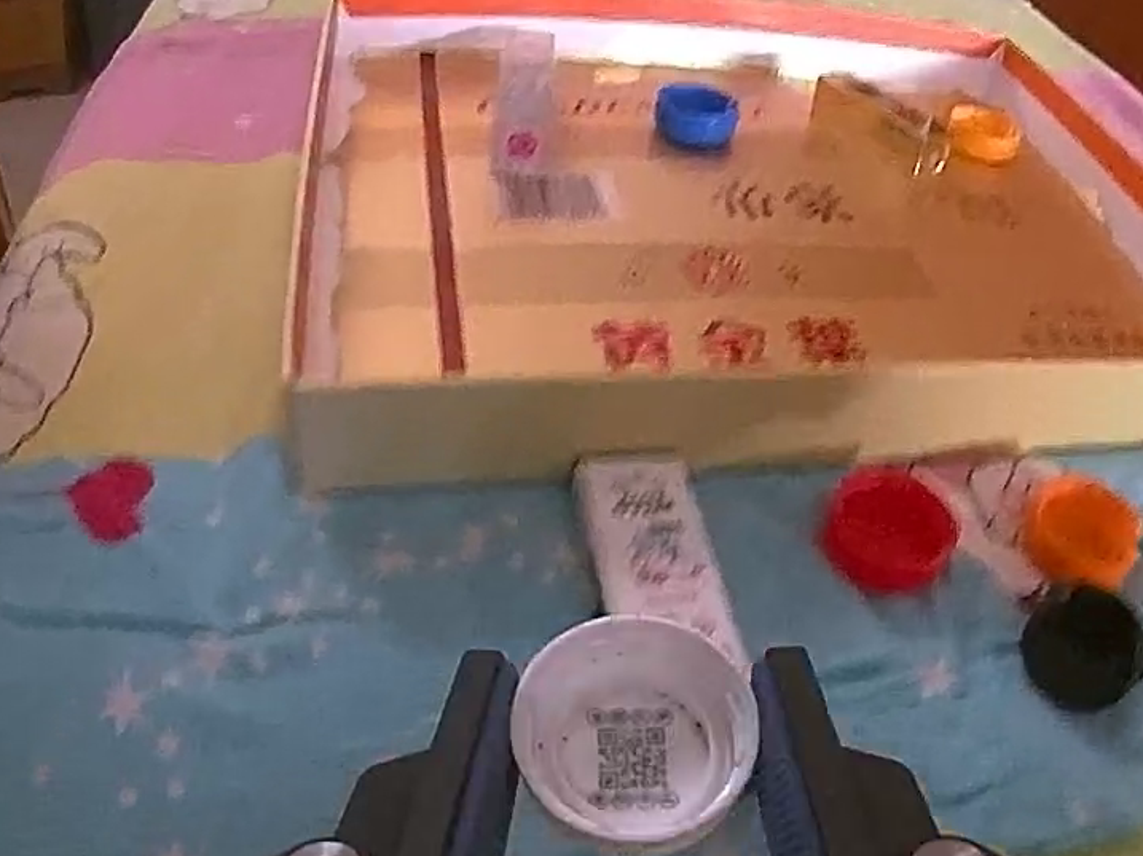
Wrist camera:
Putting the white cap at (635, 718) and the black cap at (1088, 646) in a lunchbox without changing their sideways order in the image, on which side does the white cap at (635, 718) end up: right or left? Answer: Left.
If you removed whichever of the orange cap at (1078, 531) or the red cap at (891, 531) is further left in the image, which would remain? Answer: The orange cap.
To close the gap between the black cap at (1088, 646) and the white cap at (635, 718) by moving only the black cap at (1088, 646), which way should the arm slide it in the image, left or right? Answer: Left.
Suppose the image is cut in two down the middle and only the right piece is saved. Is the red cap at (891, 531) in the saved piece? Answer: Yes.
